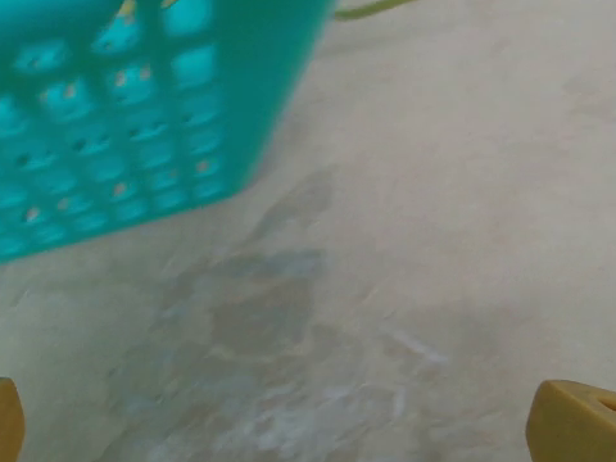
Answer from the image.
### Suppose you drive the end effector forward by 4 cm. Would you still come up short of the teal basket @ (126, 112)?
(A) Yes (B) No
(B) No

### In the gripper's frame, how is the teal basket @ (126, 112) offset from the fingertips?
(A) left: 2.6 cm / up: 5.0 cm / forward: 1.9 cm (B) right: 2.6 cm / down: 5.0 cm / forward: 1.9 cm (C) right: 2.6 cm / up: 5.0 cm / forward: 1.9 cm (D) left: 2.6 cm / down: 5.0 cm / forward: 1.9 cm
(A) left: 2.6 cm / up: 5.0 cm / forward: 1.9 cm

